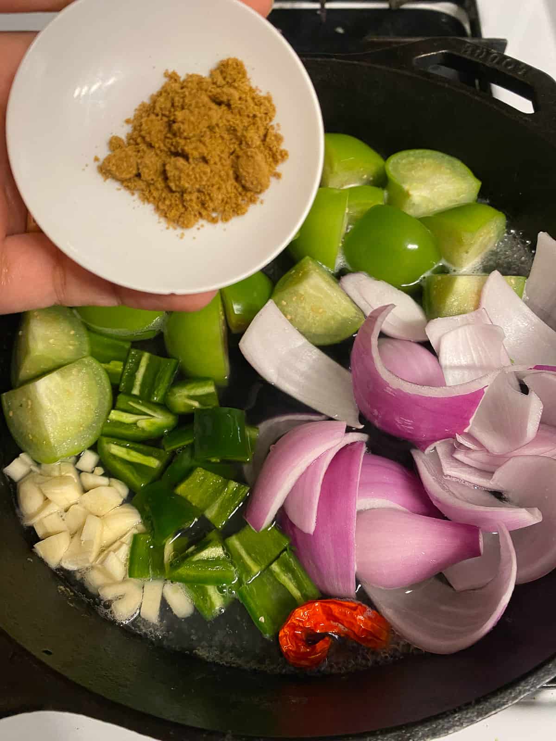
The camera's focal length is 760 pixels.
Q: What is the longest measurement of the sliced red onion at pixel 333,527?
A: approx. 5.8 cm
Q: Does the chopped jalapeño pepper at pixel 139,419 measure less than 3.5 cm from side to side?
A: yes
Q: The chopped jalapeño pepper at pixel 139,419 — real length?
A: approx. 3.1 cm
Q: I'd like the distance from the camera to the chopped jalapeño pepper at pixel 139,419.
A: approx. 33.5 cm
